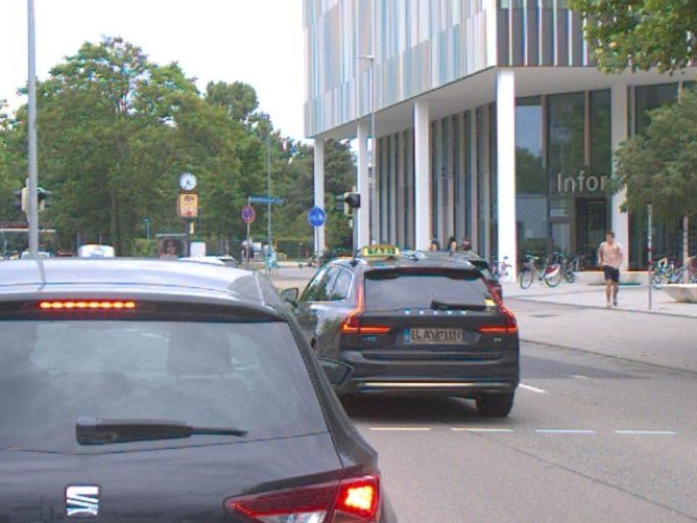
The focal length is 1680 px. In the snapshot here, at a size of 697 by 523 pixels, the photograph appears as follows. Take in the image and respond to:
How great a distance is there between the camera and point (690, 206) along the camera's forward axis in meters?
51.6

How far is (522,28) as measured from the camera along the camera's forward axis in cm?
6718

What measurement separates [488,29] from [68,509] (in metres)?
64.1

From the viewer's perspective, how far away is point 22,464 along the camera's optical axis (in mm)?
4078

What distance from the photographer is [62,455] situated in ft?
13.4

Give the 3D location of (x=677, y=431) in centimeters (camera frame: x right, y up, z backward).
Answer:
(285, -141, -1505)

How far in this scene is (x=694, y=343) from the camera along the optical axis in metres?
28.0

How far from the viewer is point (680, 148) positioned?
51797mm

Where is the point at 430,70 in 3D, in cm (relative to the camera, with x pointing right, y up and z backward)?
(366, 820, -7643)

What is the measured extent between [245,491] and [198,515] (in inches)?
5.0

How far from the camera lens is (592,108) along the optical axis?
3111 inches

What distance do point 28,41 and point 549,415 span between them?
92.0ft

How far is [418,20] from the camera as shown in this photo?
78250mm

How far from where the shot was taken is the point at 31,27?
137 feet

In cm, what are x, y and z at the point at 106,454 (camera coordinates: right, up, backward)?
(-58, -44, -400)
